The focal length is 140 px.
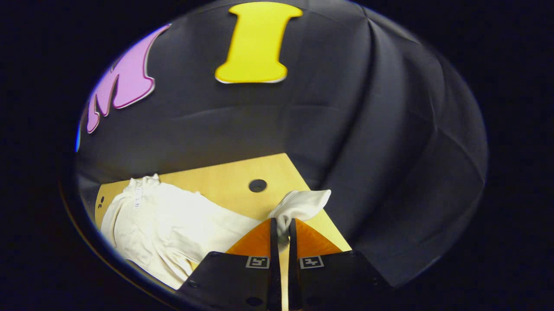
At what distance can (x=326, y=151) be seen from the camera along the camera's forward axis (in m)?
0.464

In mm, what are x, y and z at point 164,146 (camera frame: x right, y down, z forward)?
(-312, -40, 285)

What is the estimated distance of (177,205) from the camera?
10.07 inches

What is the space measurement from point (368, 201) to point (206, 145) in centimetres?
58.4

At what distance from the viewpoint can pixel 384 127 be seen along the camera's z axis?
0.309 metres

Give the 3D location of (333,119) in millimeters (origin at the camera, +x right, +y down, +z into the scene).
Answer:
(171, -141, 390)

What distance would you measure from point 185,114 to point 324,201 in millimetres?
334

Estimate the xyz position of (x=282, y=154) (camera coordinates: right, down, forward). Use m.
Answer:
(0.014, -0.015, 0.436)

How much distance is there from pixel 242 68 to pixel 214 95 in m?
0.090

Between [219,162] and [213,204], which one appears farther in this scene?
[219,162]

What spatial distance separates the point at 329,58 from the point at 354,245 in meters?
0.851

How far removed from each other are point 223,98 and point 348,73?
0.345m

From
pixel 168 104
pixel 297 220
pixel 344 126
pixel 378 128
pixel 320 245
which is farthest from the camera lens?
pixel 344 126

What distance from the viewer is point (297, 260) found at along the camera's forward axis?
2.52 inches

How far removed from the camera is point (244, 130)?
348 mm

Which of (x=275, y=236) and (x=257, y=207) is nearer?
(x=275, y=236)

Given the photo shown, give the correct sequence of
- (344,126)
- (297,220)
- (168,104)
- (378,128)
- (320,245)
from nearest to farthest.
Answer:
(320,245) → (297,220) → (168,104) → (378,128) → (344,126)

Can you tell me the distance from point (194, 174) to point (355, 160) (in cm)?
51.5

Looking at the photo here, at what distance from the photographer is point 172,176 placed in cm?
34.5

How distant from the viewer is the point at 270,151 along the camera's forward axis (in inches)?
17.20

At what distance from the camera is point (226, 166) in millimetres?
391

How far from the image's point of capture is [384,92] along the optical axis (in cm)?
27.0

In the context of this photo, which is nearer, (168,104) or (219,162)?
(168,104)
